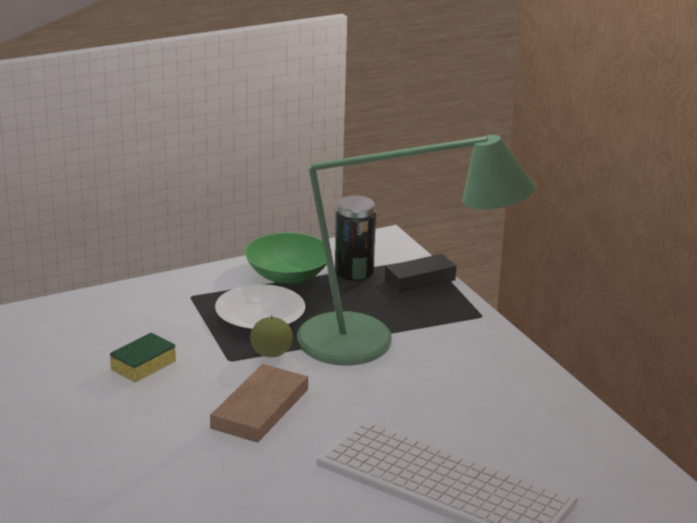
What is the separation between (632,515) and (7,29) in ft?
15.873

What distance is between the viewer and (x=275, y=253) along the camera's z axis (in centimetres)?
280.0

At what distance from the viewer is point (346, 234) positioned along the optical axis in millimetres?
2704

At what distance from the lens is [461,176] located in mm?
5343

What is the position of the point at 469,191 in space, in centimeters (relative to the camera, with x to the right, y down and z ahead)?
(18.5, -10.8, 235.1)

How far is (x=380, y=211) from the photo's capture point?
5.078 metres

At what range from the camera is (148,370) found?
8.009 feet

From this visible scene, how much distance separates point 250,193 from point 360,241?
442 millimetres

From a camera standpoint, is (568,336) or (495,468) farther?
(568,336)

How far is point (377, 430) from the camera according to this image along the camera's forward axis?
2298 millimetres

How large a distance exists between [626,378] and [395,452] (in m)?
0.713

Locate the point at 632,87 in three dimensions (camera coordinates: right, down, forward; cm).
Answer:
(48.6, -29.7, 261.9)

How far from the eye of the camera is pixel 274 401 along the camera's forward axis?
234.4 cm

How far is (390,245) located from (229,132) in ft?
1.311

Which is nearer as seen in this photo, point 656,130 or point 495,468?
point 495,468

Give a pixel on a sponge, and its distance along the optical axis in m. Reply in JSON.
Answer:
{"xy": [143, 356], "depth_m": 2.436}

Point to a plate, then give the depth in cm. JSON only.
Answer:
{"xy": [259, 304], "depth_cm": 265.4}

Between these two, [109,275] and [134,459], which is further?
[109,275]

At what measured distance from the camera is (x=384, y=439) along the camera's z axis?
227.6 cm
